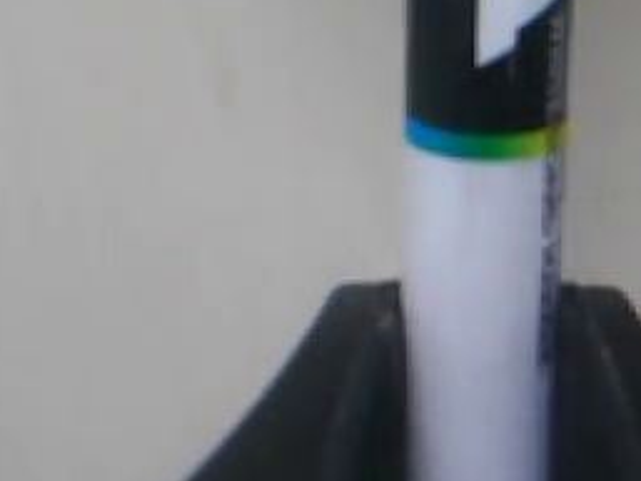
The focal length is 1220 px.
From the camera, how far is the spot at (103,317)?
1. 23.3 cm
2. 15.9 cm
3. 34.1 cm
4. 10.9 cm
1

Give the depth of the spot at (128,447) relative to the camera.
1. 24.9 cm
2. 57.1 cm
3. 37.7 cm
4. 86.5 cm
1

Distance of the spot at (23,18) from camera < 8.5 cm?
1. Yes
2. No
2

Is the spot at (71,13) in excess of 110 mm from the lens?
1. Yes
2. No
1

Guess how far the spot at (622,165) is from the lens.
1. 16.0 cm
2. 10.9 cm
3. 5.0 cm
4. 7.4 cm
1

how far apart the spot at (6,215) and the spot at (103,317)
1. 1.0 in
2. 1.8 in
1

